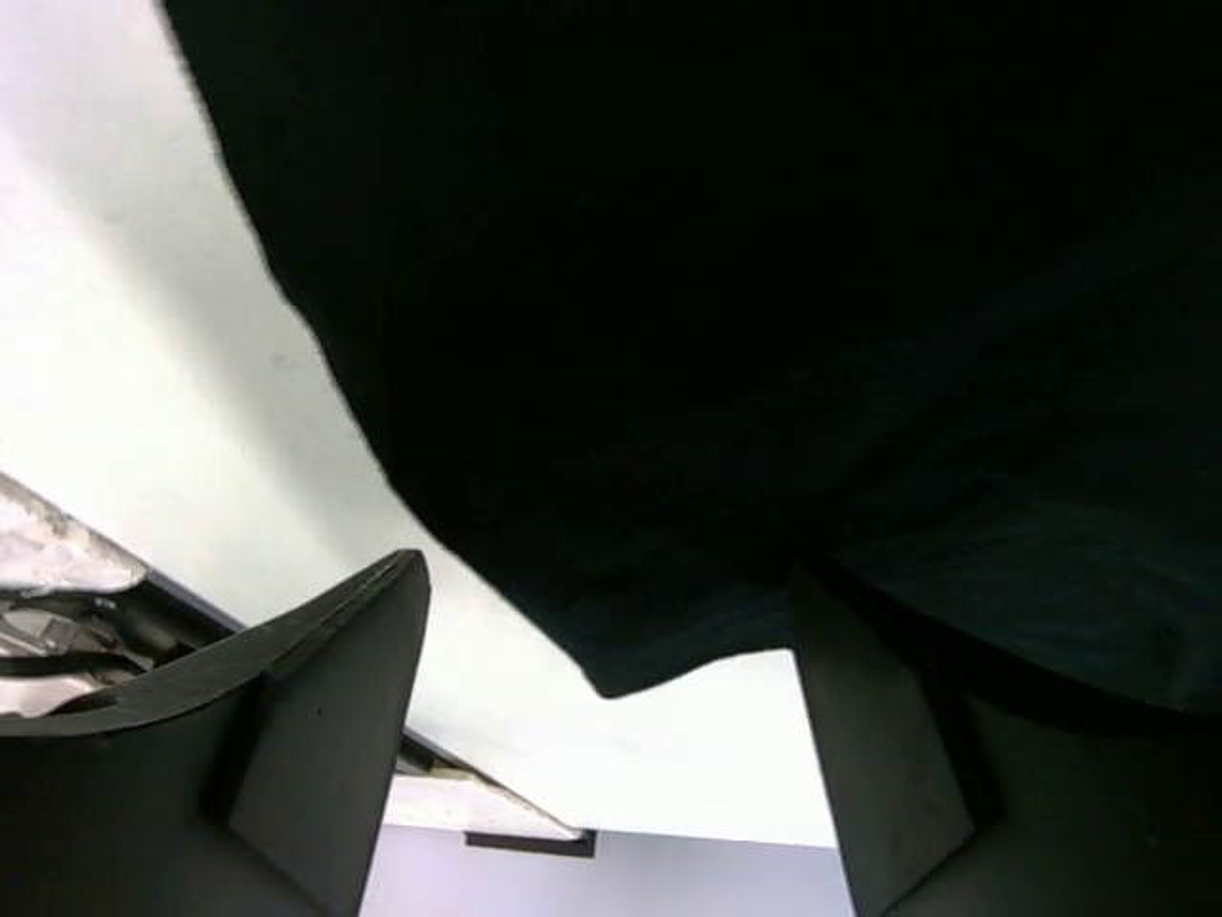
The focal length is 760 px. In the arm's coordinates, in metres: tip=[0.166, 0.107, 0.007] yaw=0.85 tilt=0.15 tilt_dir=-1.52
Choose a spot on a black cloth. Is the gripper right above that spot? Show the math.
Black cloth: at (690, 295)
Spot straight below the gripper: (604, 560)
Offset right in the picture: about 0.012 m
Offset up in the picture: about 0.074 m
Picture right, in the arm's axes = (cos(yaw), sin(yaw)) = (cos(0.85), sin(0.85)) = (0.660, 0.751)
Picture up, in the arm's axes = (-sin(yaw), cos(yaw)) = (-0.751, 0.660)
Move = offset right * picture right + offset up * picture up = 0.012 * (0.660, 0.751) + 0.074 * (-0.751, 0.660) = (-0.048, 0.058) m
Target = tip + move = (0.166, 0.107) + (-0.048, 0.058) = (0.118, 0.165) m
Length of the move = sqrt((-0.048)^2 + 0.058^2) = 0.075 m
Lined up (within 0.02 m)? 0.075 >= 0.02, so no
